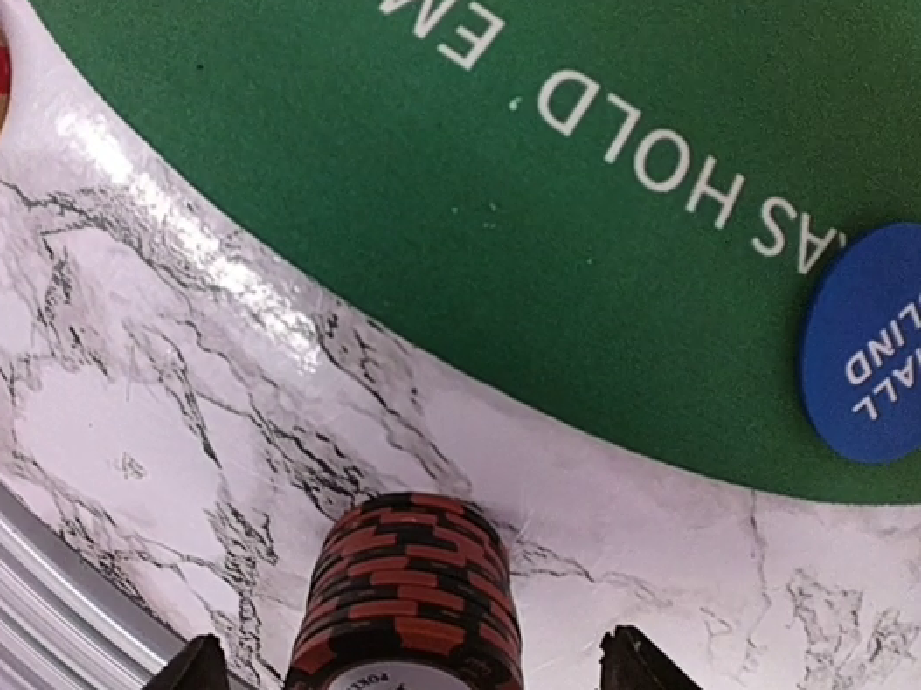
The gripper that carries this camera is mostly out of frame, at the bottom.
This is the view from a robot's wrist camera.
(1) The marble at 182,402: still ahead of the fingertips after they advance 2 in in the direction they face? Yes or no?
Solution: no
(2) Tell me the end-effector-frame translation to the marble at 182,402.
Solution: The hand-frame displacement from the fingertips to the marble at 182,402 is 46 mm to the left, 31 mm up and 38 mm forward.
